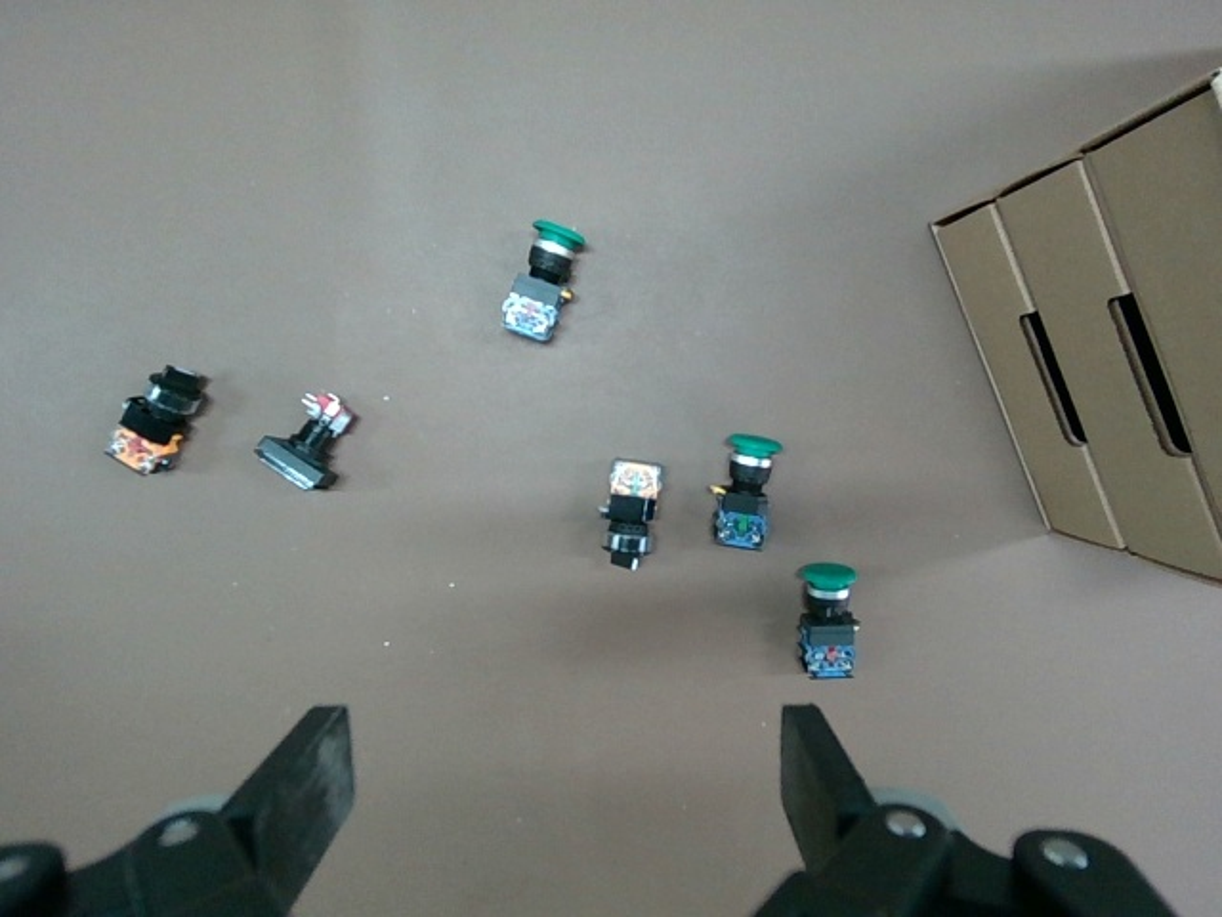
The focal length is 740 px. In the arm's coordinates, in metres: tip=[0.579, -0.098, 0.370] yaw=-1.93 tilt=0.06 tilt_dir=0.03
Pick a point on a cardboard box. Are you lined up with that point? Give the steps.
Cardboard box: at (1083, 268)
Going straight down, the gripper lands at: (608, 516)
Error right in the image ≈ 0.256 m
Error up in the image ≈ 0.144 m
Image right, in the arm's axes = (cos(yaw), sin(yaw)) = (cos(-1.93), sin(-1.93)) = (-0.352, -0.936)
Image up, in the arm's axes = (-sin(yaw), cos(yaw)) = (0.936, -0.352)
Move = error right · image right + error up · image up = 0.256 · (-0.352, -0.936) + 0.144 · (0.936, -0.352) = (0.045, -0.290) m
Goal = tip + move = (0.579, -0.098) + (0.045, -0.290) = (0.624, -0.388) m
Length of the move = √(0.045² + (-0.290)²) = 0.293 m
Lined up (within 0.02 m)? 0.293 ≥ 0.02, so no
